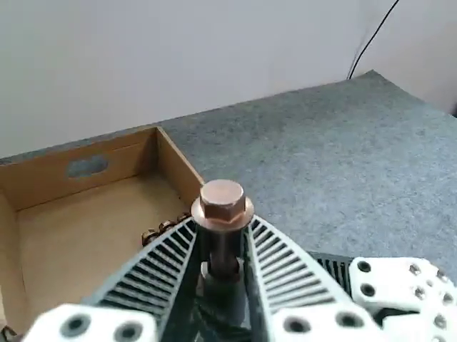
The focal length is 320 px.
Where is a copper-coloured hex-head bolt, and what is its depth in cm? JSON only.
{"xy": [223, 208], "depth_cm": 10.6}
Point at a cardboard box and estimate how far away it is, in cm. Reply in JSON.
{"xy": [72, 224], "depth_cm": 38.7}
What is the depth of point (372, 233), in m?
0.387
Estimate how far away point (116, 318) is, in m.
0.070
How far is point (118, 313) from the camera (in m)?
0.071
